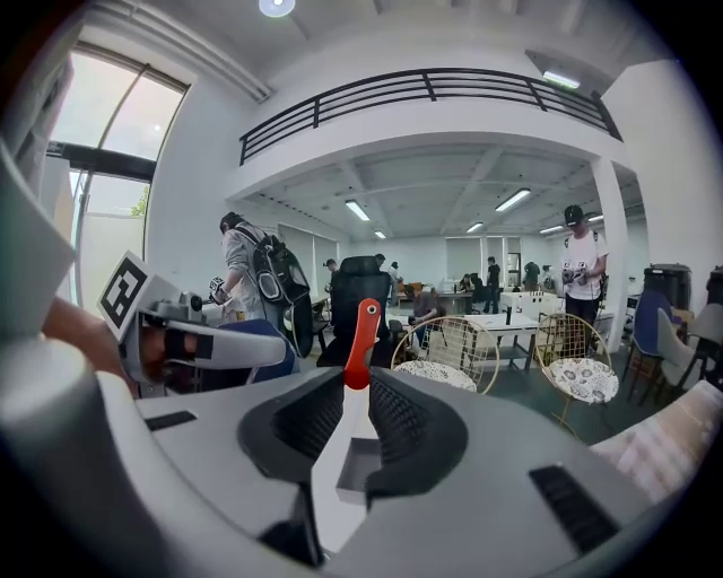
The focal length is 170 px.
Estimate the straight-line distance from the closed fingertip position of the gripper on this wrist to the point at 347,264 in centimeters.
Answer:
138.3

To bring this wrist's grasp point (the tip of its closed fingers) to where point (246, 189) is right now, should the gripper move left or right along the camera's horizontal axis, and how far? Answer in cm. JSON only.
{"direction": "left", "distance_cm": 166.5}

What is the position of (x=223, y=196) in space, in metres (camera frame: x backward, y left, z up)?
(-2.117, 2.193, 1.425)

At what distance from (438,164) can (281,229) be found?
3.351 m

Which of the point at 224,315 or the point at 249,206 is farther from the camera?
the point at 249,206

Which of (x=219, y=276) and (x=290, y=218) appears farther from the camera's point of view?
(x=290, y=218)

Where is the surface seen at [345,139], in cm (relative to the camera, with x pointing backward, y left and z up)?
(-151.5, 16.3, 159.0)

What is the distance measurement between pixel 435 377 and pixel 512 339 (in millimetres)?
1642

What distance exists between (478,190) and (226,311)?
4.833m

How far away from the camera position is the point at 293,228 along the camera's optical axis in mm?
3929

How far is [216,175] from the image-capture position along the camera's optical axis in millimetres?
1930

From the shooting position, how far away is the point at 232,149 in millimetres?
2065

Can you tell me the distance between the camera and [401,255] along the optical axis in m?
5.425

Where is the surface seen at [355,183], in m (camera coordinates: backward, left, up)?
(-2.520, 0.078, 1.658)

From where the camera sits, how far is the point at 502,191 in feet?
8.643

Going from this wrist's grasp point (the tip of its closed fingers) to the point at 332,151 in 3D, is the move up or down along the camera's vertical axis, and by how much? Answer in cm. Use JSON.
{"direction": "up", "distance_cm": 151.7}

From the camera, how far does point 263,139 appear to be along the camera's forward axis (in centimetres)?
208.0

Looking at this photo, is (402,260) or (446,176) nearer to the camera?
(446,176)

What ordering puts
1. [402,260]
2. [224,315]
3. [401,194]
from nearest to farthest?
[224,315]
[401,194]
[402,260]

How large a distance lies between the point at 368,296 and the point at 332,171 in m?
2.160

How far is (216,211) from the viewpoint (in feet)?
6.736

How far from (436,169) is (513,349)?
274.5 cm

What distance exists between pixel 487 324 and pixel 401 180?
2.635m

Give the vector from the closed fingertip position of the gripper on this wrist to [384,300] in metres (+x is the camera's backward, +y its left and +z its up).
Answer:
(-1.281, -0.208, -0.071)

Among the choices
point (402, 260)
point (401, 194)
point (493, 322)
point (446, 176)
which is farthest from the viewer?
point (402, 260)

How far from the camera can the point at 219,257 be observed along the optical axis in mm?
2178

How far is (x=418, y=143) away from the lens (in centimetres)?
143.2
